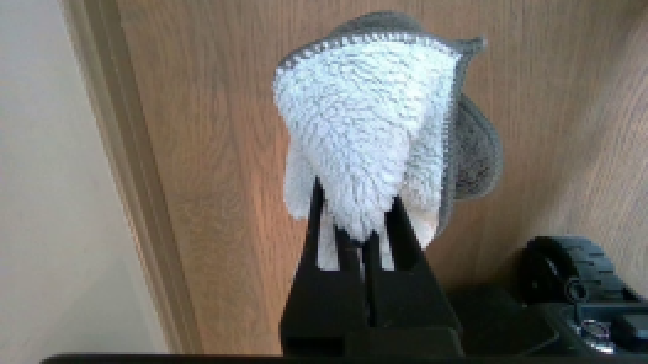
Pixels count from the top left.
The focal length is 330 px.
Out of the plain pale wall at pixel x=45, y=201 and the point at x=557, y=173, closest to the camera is the plain pale wall at pixel x=45, y=201.
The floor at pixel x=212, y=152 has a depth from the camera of 18.5 in.
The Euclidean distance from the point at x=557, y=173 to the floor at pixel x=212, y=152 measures 19.7 in.
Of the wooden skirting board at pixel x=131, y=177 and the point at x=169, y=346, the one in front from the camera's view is the wooden skirting board at pixel x=131, y=177.
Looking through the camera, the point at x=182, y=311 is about 22.4 in away.
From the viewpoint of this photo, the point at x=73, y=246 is 13.8 in away.
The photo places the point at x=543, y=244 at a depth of 18.9 in.
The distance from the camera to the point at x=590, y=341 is 12.9 in.
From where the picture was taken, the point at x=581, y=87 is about 16.9 in away.
